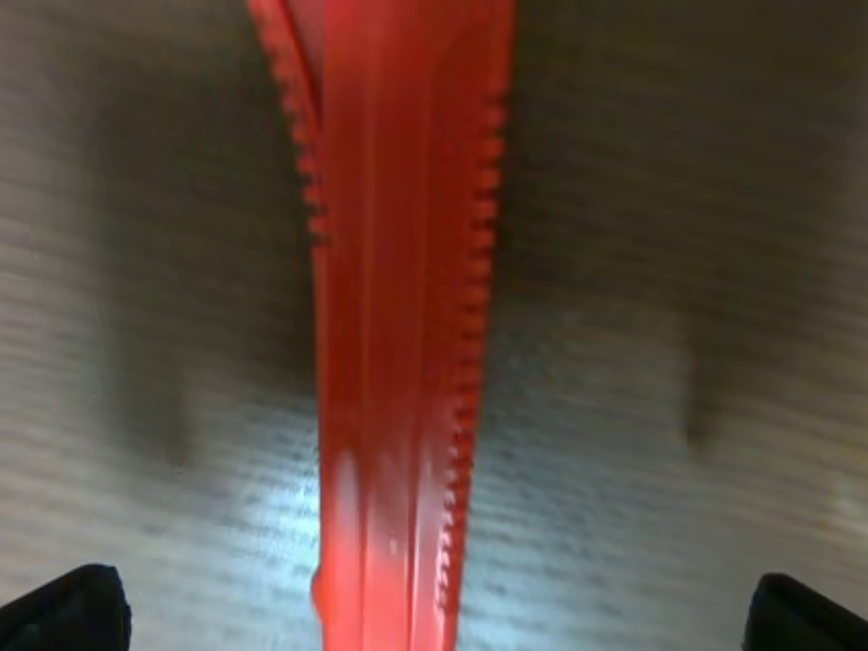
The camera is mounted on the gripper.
[request] How far sideways must you move the gripper to be aligned with the red box cutter at column 390, row 64? Answer in centimeters.
[reply] left 0.4 cm
[request] What's the camera's distance to the red box cutter at column 390, row 64?
a) 17.1 cm
b) 8.3 cm
[reply] b
[request] How far should the fingers shift up or down, in the wrist frame, to be in line with the red box cutter at column 390, row 64?
a) down 7.0 cm
b) up 7.0 cm
[reply] b
